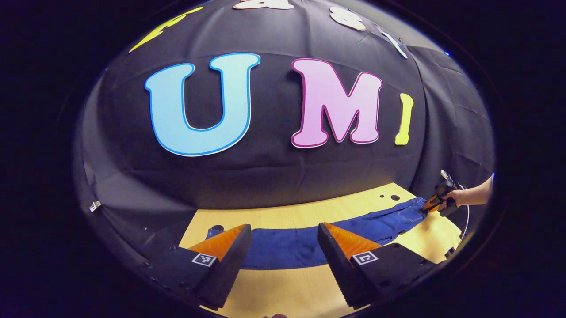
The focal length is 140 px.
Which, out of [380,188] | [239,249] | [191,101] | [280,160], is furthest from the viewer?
[380,188]

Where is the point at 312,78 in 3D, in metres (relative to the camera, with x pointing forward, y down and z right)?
(0.318, -0.255, 0.081)

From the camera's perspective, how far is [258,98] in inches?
12.78

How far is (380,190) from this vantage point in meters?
0.593

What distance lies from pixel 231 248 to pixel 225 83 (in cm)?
36.8

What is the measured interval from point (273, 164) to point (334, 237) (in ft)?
1.116

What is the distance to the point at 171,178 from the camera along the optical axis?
1.231ft

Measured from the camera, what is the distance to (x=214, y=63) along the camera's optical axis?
24.2cm

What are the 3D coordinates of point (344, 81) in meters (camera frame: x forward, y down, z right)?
(0.335, -0.275, 0.187)

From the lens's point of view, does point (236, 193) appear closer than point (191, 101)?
No

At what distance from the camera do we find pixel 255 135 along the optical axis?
1.218 ft

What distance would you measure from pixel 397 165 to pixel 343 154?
1.279ft

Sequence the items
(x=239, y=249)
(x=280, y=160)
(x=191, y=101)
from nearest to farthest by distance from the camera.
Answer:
(x=239, y=249) → (x=191, y=101) → (x=280, y=160)

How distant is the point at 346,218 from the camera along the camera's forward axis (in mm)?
462

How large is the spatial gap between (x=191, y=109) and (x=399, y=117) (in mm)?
758

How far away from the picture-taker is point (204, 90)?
27.4 centimetres

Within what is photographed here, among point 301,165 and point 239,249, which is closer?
point 239,249

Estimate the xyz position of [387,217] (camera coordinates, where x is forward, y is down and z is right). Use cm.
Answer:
(38.8, 24.6, 40.1)

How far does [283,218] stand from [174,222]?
51.2 centimetres

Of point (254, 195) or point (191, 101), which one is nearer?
point (191, 101)

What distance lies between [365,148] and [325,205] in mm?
313

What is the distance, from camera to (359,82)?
13.37 inches

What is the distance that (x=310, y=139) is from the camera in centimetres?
40.7
